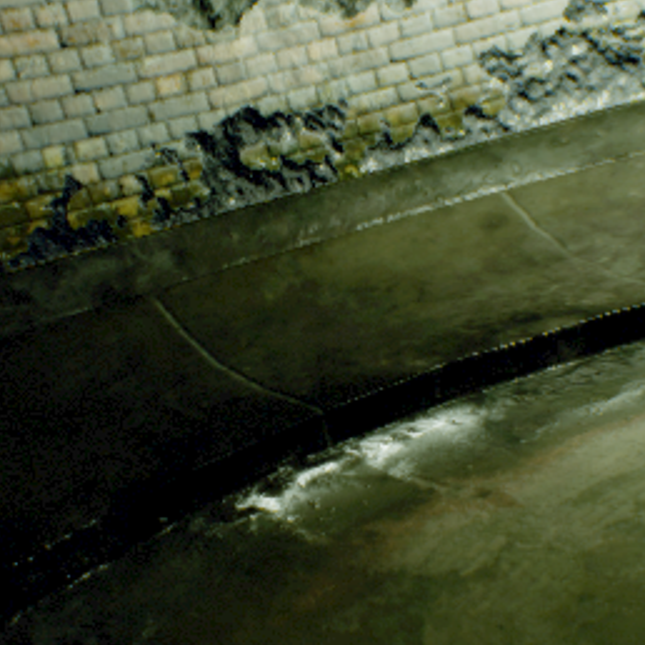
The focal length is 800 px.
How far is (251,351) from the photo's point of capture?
3.01m

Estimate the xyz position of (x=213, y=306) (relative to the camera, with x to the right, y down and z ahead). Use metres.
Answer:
(-0.46, -0.06, 3.32)

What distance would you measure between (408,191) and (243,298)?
3.37 feet

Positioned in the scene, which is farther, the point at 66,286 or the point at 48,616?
the point at 66,286

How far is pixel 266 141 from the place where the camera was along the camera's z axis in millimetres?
3787

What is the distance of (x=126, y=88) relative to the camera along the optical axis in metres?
3.54

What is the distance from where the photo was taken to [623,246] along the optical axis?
323 centimetres

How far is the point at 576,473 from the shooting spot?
1.76 m

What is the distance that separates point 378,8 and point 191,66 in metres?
0.92

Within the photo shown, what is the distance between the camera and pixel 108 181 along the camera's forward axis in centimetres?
353

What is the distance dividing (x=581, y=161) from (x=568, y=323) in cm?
158

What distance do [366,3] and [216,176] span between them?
106 cm

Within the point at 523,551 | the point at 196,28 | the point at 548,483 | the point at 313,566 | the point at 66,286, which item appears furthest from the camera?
the point at 196,28

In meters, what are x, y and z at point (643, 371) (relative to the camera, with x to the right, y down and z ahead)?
(0.91, 0.15, 2.31)

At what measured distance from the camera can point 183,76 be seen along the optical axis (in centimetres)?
363

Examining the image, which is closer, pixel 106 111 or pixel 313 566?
pixel 313 566

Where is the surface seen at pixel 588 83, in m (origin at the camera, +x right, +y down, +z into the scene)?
(1.25, -1.12, 3.91)

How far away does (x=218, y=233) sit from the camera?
11.9 feet

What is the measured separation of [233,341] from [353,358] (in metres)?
0.57

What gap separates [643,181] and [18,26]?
2.74 meters

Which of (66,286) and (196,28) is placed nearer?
(66,286)

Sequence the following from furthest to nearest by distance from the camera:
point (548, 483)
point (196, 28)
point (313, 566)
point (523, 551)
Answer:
point (196, 28) > point (548, 483) > point (313, 566) > point (523, 551)

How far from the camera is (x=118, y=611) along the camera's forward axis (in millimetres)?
1641
